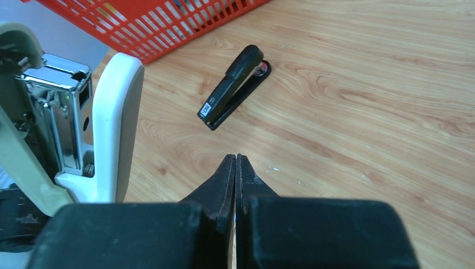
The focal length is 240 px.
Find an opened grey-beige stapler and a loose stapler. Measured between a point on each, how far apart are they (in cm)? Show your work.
Opened grey-beige stapler: at (114, 111), depth ≈ 7.8 cm
Loose stapler: at (234, 87), depth ≈ 38.2 cm
Difference across the image ≈ 7.6 cm
Depth difference = 38.2 − 7.8 = 30.4 cm
Straight-line distance = √(difference across the image² + depth difference²) = √(7.6² + 30.4²) = 31.3 cm
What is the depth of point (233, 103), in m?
0.409
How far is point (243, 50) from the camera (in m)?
0.376
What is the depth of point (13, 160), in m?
0.093
